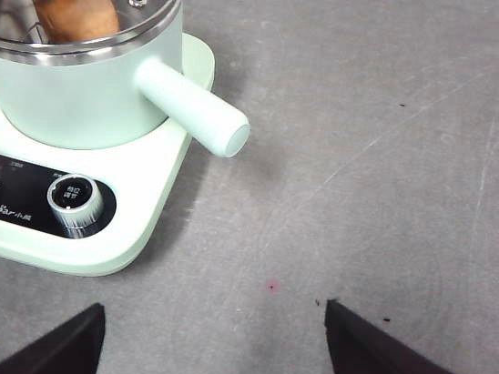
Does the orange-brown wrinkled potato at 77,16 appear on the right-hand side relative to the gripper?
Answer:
No
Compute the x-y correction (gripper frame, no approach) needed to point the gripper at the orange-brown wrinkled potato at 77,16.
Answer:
Left 97 mm; up 99 mm
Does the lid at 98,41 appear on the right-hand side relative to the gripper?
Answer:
No
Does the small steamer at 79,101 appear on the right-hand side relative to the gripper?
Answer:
No
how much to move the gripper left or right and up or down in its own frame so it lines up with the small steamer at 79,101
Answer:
Left 92 mm; up 45 mm
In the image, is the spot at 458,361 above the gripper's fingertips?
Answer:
No
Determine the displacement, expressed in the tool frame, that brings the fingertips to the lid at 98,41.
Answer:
Left 70 mm; up 81 mm; forward 165 mm
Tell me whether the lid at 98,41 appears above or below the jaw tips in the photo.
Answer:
Above
